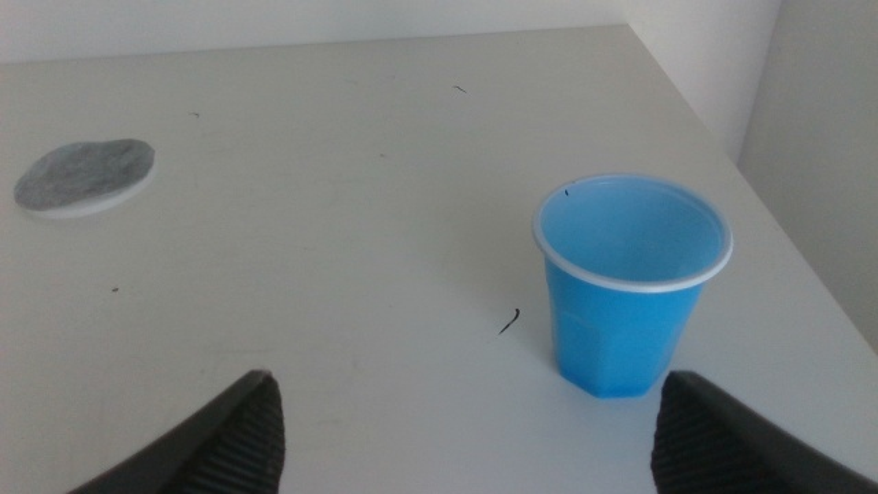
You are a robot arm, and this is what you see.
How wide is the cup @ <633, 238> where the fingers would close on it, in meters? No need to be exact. I'd put it at 0.06 meters.
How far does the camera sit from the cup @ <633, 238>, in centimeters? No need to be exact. Roughly 26 centimeters from the viewpoint.
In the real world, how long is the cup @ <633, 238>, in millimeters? 88 millimeters.
